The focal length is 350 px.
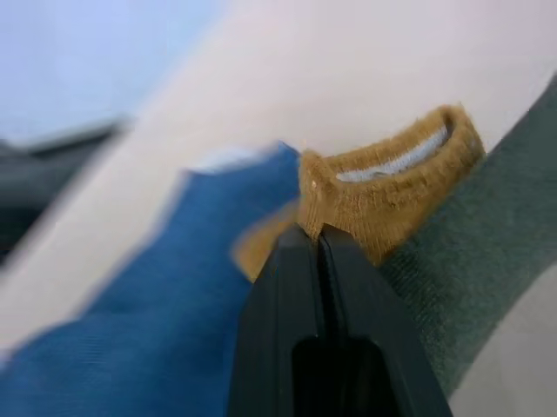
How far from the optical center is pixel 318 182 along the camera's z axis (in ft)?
0.337

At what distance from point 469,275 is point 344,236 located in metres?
0.046

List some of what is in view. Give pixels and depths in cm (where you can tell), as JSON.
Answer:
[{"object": "mustard sock", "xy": [392, 204], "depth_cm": 11.2}, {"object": "blue sock", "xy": [164, 321]}, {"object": "dark grey sock", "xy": [488, 261]}]

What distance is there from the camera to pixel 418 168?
0.119m

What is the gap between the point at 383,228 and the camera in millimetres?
109

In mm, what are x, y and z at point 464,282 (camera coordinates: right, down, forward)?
(55, 22, 100)

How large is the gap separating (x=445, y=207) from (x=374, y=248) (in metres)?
0.031

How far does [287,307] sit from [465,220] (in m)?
0.080

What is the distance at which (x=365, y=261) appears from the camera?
75 mm

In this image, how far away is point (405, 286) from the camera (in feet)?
0.329

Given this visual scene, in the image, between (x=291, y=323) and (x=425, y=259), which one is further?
(x=425, y=259)

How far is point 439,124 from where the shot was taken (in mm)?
132

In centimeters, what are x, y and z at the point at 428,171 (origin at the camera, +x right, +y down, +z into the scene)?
(5.2, -1.3, 11.8)

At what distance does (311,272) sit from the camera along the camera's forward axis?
0.235 feet

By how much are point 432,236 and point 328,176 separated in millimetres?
40

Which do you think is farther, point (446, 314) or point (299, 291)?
point (446, 314)

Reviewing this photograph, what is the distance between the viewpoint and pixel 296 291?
66 millimetres

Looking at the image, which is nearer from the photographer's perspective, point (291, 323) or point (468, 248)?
point (291, 323)
